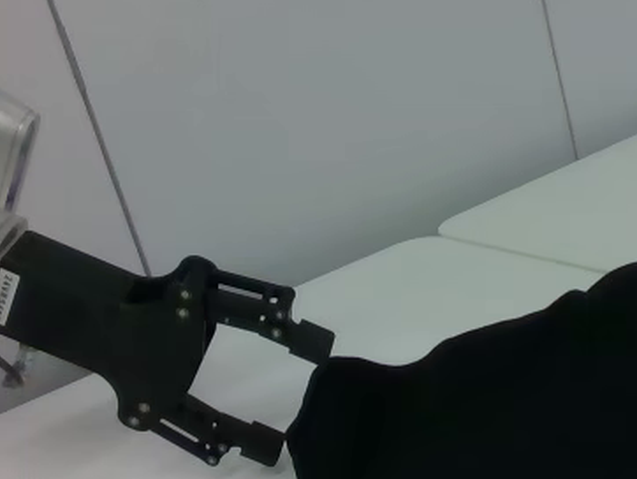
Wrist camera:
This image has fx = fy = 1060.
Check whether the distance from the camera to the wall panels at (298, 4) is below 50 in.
yes
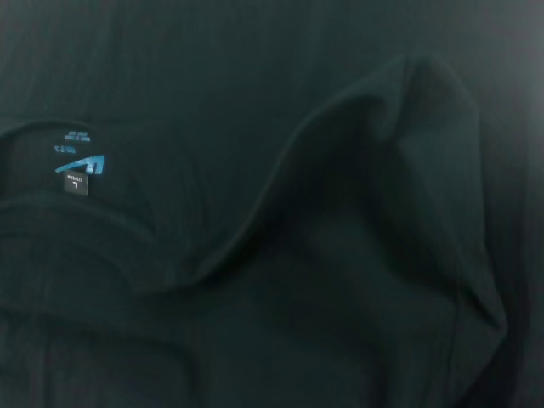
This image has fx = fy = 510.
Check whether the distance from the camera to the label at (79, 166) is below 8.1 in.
no
